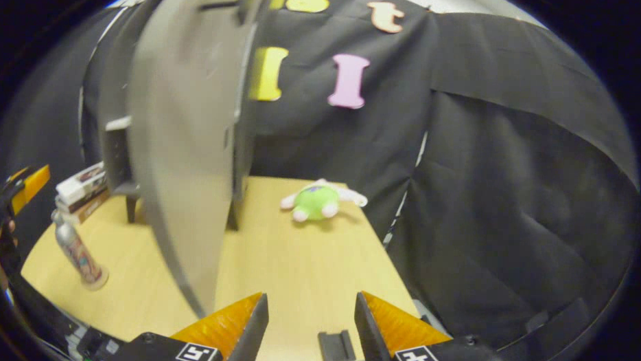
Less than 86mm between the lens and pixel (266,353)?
no

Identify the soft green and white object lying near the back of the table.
It is a plush toy.

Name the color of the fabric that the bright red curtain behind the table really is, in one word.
Black.

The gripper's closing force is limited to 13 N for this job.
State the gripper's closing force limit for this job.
The closing force limit is 13 N.

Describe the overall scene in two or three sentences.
A light wood-toned table stands in front of dark draped fabric decorated with colorful cutout shapes. A soft toy lies near the back of the table, a large pale panel rises on the left, and a bottle and a box sit at the far left. Orange and black gripper fingers reach in from the bottom edge.

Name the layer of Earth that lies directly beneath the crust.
The mantle lies directly beneath Earth's crust.

